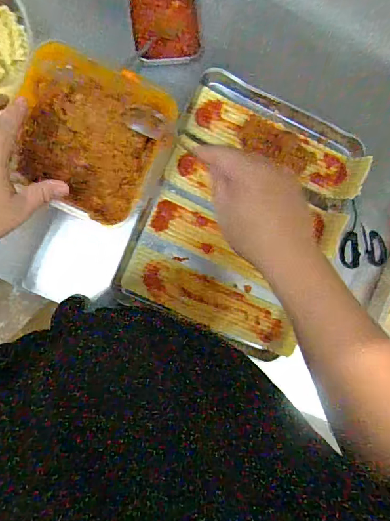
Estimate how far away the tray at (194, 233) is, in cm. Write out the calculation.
Opposite edges: (291, 104), (197, 324)
True size ~ 39.1 cm
Apparent size = sqrt((291 - 197)**2 + (324 - 104)**2) = 239 px
Focal length ~ 400 px
Distance from the camera = focal length * true size / apparent size = 400 * 39.1 / 239 = 65.4 cm
